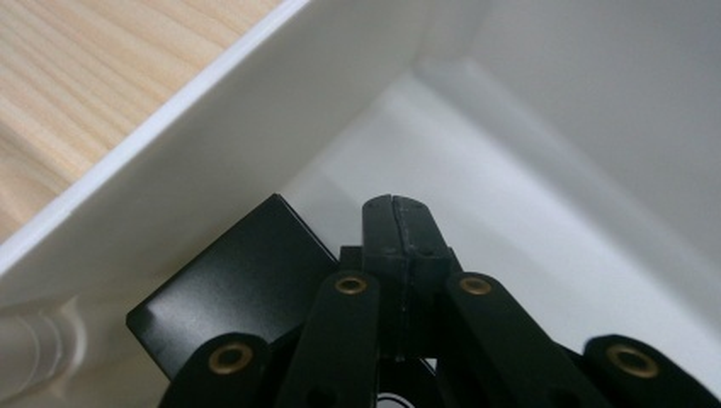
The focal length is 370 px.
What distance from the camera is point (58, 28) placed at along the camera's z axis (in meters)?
0.167

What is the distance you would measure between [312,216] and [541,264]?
99 mm

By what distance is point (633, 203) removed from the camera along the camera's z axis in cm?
16.0

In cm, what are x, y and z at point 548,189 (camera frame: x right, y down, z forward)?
(8.2, -0.6, 16.1)

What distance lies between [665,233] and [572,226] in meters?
0.041

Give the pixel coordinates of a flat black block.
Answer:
(237, 288)

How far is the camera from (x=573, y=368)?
0.050m

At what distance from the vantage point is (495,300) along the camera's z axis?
6.8 centimetres

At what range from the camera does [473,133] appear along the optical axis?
16.4cm

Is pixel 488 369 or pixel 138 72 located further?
pixel 138 72

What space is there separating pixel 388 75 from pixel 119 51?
0.399ft

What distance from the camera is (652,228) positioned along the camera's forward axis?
159 millimetres

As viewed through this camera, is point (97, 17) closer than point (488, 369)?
No

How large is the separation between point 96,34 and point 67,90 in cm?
2.9

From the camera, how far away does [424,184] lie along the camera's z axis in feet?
0.525

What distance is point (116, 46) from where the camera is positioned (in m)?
0.166

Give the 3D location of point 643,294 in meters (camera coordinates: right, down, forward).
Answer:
(0.120, 0.039, 0.155)
